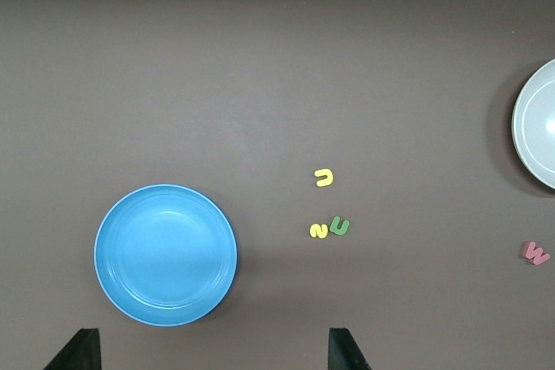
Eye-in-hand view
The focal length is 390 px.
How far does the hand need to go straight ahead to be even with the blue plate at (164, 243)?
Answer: 388 millimeters
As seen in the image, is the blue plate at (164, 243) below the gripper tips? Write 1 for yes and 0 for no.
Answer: 0
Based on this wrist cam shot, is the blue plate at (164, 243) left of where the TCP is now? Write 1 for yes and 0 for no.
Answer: 1
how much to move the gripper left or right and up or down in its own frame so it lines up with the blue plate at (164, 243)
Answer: left by 99 millimeters / down by 48 millimeters
